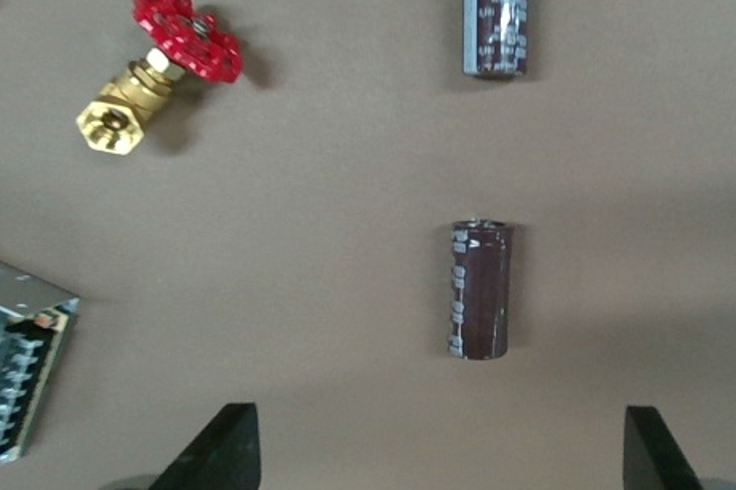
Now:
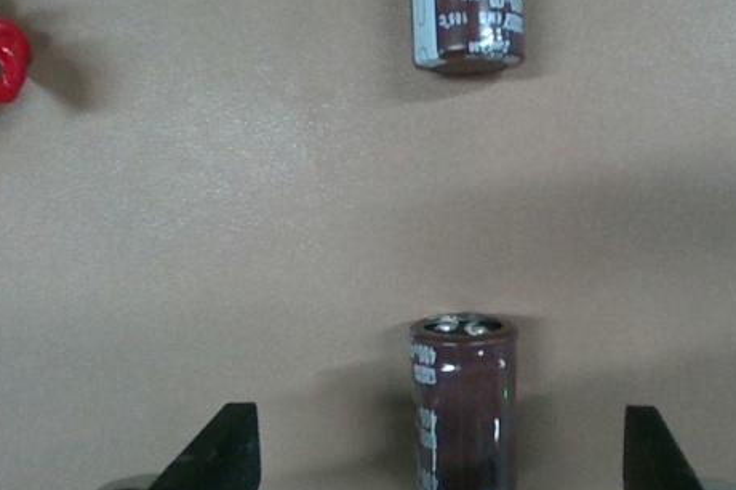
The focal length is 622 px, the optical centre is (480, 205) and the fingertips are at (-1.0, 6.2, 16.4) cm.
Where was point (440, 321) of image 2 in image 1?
[470, 221]
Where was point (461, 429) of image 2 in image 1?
[478, 279]
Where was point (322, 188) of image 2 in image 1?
[404, 140]
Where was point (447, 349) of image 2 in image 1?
[473, 233]
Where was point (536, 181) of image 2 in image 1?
[531, 144]
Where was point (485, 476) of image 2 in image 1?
[491, 306]
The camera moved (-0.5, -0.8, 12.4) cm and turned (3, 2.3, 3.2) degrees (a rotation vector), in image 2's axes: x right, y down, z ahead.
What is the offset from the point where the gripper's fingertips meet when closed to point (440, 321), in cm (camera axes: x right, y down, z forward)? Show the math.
Same point in image 1: (470, 221)
Lens distortion: small
With the camera's turn undone = (470, 221) rotated by (-3, -2.3, -3.2) degrees = (447, 255)
Shift in y = 255 − 321 = -66 px
Pixels from centre = 255 − 205 = 50 px
Depth = (focal length × move down − pixels from centre × move ahead) / shift = (622 × (-0.8) − 50 × 12.4) / (-66) = (-497.6 − 620) / (-66) = -1117.6 / (-66) = 16.9 cm
Right of the camera = (x − centre x) × depth / focal length = (440 − 480) × 16.9 / 622 = -1.1 cm
Down from the camera = (y − centre y) × depth / focal length = (321 − 205) × 16.9 / 622 = 3.2 cm
From the fingertips = (right, down, depth) − fingertips = (-1.1, 3.2, 16.9) − (-1.0, 6.2, 16.4) = (-0.1, -3.0, 0.5) cm
Between the fingers? no
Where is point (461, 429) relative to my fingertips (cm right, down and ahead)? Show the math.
Same point in image 1: (478, 279)
Lens distortion: small
With the camera's turn undone = (478, 279) rotated by (-3, -2.3, -3.2) degrees = (458, 313)
Shift in y = 313 − 429 = -116 px
Pixels from centre = 313 − 205 = 108 px
Depth = (focal length × move down − pixels from centre × move ahead) / shift = (622 × (-0.8) − 108 × 12.4) / (-116) = (-497.6 − 1339.2) / (-116) = -1836.8 / (-116) = 15.8 cm
Right of the camera = (x − centre x) × depth / focal length = (461 − 480) × 15.8 / 622 = -0.5 cm
Down from the camera = (y − centre y) × depth / focal length = (429 − 205) × 15.8 / 622 = 5.7 cm
From the fingertips = (right, down, depth) − fingertips = (-0.5, 5.7, 15.8) − (-1.0, 6.2, 16.4) = (0.5, -0.5, -0.6) cm
Between the fingers? yes
